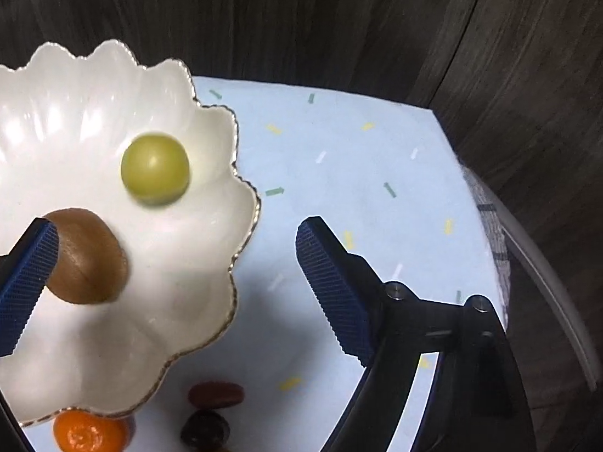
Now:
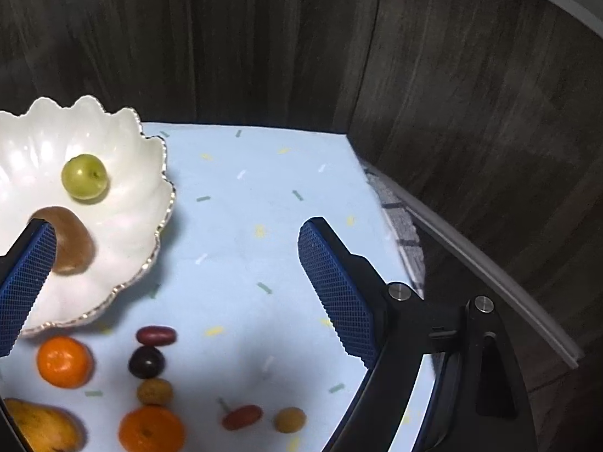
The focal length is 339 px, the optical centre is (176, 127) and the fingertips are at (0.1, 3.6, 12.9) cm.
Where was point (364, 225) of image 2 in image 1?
[463, 232]
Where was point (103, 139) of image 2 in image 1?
[134, 103]
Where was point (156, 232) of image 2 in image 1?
[232, 262]
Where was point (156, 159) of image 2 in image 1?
[219, 139]
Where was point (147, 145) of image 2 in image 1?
[204, 117]
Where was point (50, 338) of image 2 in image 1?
[71, 414]
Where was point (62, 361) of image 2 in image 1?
[89, 440]
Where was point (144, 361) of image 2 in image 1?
[203, 434]
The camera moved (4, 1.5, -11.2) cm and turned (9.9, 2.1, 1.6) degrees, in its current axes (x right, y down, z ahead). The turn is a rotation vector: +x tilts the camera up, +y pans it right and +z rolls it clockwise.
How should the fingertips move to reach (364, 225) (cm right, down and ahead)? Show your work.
Same point in image 1: (463, 232)
Lens distortion: too large to triangulate
Depth ~ 29.8 cm
Right of the camera ~ 19.2 cm
Down from the camera ~ 10.0 cm
Offset = (right, down, depth) - fingertips = (19.2, 10.0, 29.8) - (0.1, 3.6, 12.9) = (19.1, 6.4, 16.9) cm
Between the fingers? no
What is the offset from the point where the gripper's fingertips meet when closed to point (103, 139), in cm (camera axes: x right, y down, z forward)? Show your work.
Same point in image 1: (134, 103)
Lens distortion: small
Corrected for the turn = (134, 103) rotated by (-9.9, -2.1, -1.6) degrees = (121, 163)
Shift in y = 163 - 139 = 24 px
Pixels from centre = 163 - 127 = 36 px
Depth = (focal length * move down - pixels from centre * move ahead) / shift = (339 * 1.5 - 36 * (-11.2)) / 24 = (508.5 - (-403.2)) / 24 = 911.7 / 24 = 38.0 cm
Right of the camera = (x - centre x) * depth / focal length = (103 - 176) * 38.0 / 339 = -8.2 cm
Down from the camera = (y - centre y) * depth / focal length = (139 - 127) * 38.0 / 339 = 1.3 cm
Offset = (right, down, depth) - fingertips = (-8.2, 1.3, 38.0) - (0.1, 3.6, 12.9) = (-8.3, -2.3, 25.1) cm
Between the fingers? no
